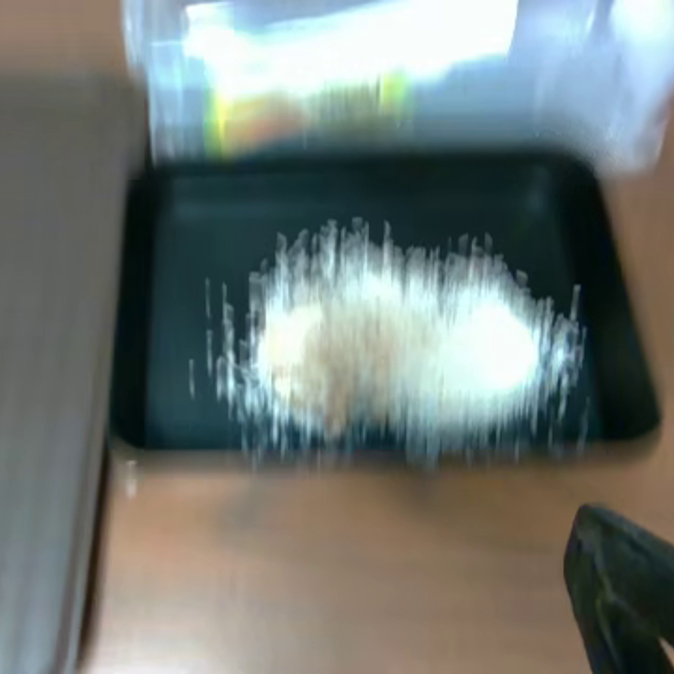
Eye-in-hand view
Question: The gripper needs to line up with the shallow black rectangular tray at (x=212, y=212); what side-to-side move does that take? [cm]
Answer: 3.0 centimetres left

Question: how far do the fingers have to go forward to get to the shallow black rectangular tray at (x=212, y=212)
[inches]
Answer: approx. 11.7 inches

